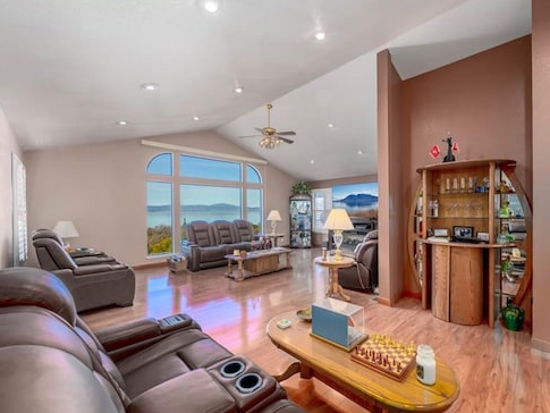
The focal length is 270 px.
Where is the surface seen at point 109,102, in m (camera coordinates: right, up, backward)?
(-2.04, 1.30, -3.80)

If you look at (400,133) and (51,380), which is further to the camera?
(400,133)

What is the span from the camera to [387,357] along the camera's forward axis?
4.84 feet

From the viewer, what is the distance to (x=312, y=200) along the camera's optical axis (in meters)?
10.1

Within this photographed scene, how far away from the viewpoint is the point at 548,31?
223 cm

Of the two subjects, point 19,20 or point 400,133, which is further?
point 400,133

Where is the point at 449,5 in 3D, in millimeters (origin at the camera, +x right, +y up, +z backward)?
(1732, 1973, -2552)

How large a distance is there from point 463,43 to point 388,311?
11.5 ft

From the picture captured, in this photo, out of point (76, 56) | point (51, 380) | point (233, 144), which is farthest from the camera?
point (233, 144)

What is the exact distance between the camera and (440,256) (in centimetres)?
311

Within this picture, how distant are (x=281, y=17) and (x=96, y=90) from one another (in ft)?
7.26

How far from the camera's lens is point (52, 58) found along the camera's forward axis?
2490 millimetres

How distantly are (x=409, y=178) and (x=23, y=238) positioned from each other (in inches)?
251

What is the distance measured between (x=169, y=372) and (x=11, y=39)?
8.08 feet

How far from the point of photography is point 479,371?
6.63 ft

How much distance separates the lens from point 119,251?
263 inches

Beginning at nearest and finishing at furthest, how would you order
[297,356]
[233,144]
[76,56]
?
[297,356] < [76,56] < [233,144]

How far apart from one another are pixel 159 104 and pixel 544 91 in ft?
15.0

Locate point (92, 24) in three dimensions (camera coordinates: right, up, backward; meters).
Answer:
(-1.24, 1.26, -2.12)

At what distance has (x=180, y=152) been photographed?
302 inches

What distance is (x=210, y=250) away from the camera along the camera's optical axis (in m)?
6.34

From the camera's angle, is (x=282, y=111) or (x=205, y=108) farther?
(x=282, y=111)

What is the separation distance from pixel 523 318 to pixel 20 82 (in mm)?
5561
